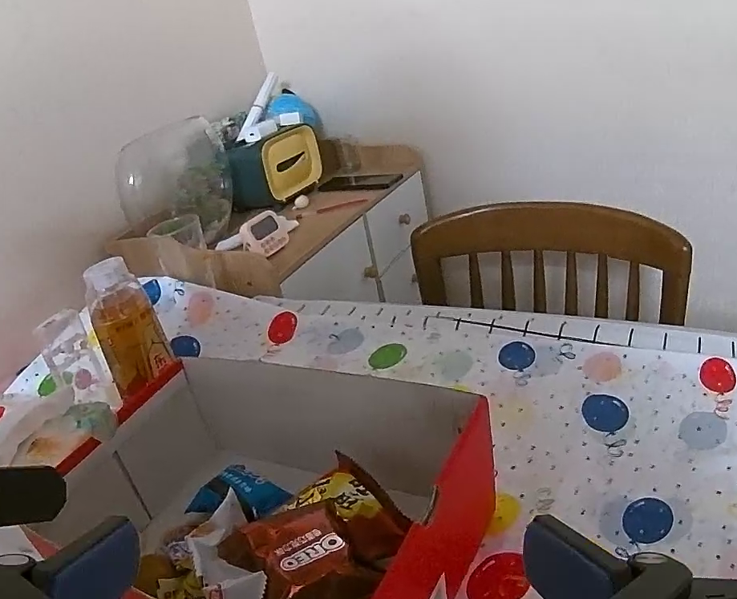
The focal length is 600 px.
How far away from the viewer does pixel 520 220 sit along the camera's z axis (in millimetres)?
901

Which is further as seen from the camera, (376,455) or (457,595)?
(376,455)

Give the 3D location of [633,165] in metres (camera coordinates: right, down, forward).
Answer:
(0.523, -0.277, 1.093)

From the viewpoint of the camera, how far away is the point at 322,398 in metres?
0.445

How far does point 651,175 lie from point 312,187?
0.682m

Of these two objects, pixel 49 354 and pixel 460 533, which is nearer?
pixel 460 533

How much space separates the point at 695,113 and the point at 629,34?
0.631 feet

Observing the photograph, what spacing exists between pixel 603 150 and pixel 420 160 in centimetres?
38.9

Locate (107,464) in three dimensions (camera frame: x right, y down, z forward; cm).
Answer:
(-20.3, 12.5, 42.3)

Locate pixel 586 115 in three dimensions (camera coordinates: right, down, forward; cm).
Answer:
(42.8, -37.0, 109.4)

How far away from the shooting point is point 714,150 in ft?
3.276

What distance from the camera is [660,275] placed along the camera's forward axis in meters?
0.873

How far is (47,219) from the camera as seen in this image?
0.857 metres

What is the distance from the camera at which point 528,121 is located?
3.781 ft

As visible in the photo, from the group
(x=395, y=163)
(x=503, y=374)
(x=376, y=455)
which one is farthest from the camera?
(x=395, y=163)

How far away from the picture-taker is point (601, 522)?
38.4 cm

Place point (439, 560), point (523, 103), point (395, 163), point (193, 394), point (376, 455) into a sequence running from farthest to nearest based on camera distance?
point (395, 163)
point (523, 103)
point (193, 394)
point (376, 455)
point (439, 560)

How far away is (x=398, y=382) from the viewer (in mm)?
407

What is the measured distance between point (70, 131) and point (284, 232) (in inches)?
15.82

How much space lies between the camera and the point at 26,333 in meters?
0.824

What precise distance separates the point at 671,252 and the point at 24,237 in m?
0.953

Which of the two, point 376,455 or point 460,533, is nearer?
point 460,533

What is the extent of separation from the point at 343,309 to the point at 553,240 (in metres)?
0.359
